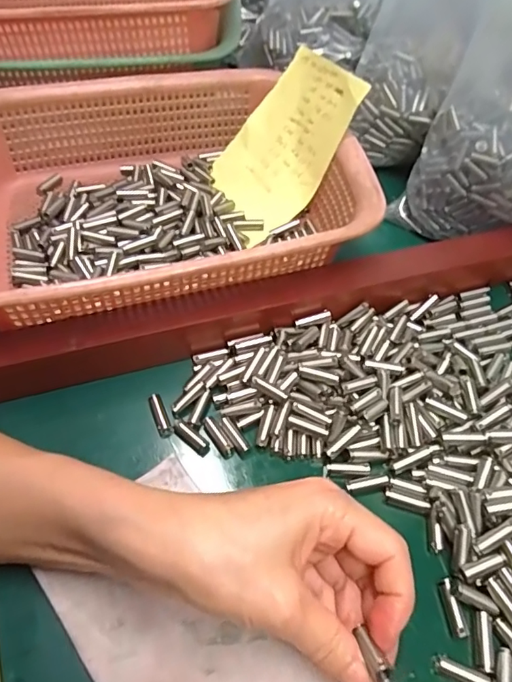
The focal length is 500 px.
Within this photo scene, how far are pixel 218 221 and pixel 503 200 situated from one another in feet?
0.684

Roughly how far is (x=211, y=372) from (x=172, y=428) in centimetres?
4.3

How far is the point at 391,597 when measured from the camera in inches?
8.38

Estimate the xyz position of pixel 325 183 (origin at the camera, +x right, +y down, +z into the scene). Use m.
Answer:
(0.054, -0.124, 0.384)

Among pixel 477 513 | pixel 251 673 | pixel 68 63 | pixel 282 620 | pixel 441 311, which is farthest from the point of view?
pixel 68 63

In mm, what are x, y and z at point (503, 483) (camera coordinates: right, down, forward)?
(135, 76, 280)

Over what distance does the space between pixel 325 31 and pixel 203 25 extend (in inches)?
4.69

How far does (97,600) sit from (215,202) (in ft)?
0.935

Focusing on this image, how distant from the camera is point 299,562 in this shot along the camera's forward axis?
216 millimetres

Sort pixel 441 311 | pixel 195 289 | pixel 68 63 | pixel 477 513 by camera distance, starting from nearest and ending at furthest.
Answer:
pixel 477 513 < pixel 195 289 < pixel 441 311 < pixel 68 63

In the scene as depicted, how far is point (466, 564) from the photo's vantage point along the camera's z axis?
0.262 metres

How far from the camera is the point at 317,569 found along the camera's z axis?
24.6 cm

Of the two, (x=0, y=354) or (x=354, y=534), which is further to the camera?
(x=0, y=354)

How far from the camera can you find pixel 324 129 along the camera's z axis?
384mm

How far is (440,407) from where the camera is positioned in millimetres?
304

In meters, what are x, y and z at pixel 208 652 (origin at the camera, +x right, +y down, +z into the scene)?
(-0.022, 0.145, 0.245)

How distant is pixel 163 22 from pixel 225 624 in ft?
1.399

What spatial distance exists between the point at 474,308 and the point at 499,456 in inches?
4.81

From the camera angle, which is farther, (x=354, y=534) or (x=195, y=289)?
(x=195, y=289)

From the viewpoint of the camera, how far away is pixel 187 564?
0.201 m

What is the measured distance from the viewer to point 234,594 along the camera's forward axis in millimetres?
199

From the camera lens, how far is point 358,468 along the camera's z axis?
0.295 meters

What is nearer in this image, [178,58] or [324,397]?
[324,397]
